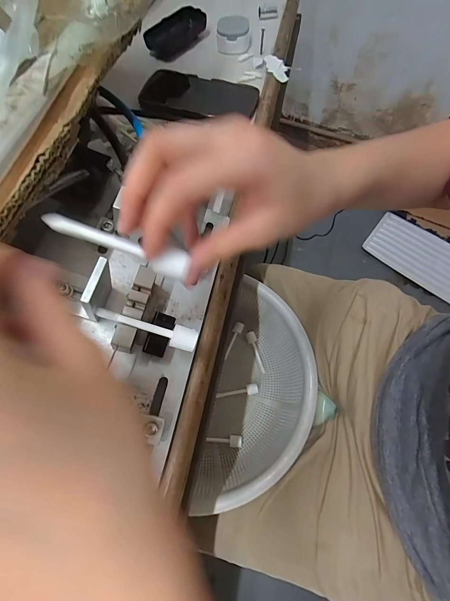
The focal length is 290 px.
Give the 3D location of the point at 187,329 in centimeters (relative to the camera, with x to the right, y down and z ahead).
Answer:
(-3.1, 2.4, 23.7)

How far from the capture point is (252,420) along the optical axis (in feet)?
1.71

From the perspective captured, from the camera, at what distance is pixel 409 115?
114.7cm

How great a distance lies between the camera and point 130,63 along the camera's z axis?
18.38 inches

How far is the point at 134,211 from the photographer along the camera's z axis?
6.15 inches

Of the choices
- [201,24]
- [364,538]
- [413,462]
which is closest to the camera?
[413,462]

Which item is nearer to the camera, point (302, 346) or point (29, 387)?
point (29, 387)

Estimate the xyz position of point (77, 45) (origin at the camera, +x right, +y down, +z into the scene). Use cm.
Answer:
(-10.7, -18.4, 20.6)

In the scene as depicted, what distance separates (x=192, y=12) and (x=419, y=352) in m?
0.64

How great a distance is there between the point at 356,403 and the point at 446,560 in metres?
0.16

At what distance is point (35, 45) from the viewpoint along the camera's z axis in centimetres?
21.3

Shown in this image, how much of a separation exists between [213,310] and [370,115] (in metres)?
1.37

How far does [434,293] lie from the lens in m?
1.10

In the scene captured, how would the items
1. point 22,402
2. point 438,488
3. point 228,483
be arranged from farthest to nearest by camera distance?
point 228,483, point 438,488, point 22,402

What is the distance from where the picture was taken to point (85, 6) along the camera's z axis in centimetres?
22.4

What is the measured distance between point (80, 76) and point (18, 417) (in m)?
0.24

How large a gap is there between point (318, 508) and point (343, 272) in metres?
0.99

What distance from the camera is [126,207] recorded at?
155 millimetres

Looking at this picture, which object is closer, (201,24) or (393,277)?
(201,24)

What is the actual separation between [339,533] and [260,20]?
81.4cm

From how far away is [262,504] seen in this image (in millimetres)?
370

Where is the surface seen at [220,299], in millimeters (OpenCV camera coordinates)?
(-5, -1, 295)

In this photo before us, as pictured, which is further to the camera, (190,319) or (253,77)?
(253,77)
